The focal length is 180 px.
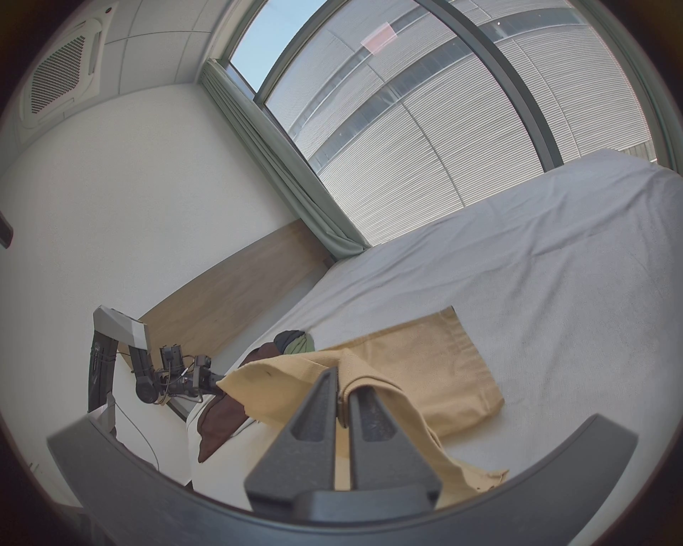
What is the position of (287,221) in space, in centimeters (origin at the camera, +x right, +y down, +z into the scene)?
(-42.0, -41.2, 140.6)

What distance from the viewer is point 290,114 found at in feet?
3.781

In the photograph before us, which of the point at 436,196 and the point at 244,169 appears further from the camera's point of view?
the point at 244,169

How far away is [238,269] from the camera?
3.370 ft

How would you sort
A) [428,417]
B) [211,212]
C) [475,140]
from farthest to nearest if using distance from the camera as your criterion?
[211,212] > [475,140] > [428,417]

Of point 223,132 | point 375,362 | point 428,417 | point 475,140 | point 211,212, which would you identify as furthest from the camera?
point 223,132

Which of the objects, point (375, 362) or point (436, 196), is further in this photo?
point (436, 196)

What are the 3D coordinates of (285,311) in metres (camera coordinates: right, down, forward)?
(-0.354, 0.239, 1.147)

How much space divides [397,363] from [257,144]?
164.4 centimetres

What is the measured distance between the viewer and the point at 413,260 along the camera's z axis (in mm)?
682

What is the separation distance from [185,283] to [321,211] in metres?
1.000

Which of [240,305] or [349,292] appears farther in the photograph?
[240,305]

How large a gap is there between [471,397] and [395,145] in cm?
123.6

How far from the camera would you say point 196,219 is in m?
0.944

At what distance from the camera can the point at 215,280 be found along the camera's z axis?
3.013ft

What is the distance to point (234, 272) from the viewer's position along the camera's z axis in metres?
1.006

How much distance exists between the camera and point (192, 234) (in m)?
0.915

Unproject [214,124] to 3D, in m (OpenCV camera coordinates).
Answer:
(-1.089, -1.294, 1.119)

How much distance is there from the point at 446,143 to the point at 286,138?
1142 mm

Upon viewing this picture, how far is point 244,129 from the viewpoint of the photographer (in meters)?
1.166

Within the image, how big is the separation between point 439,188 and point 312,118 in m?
1.019

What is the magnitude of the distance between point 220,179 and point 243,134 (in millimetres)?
475

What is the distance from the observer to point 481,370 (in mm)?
198
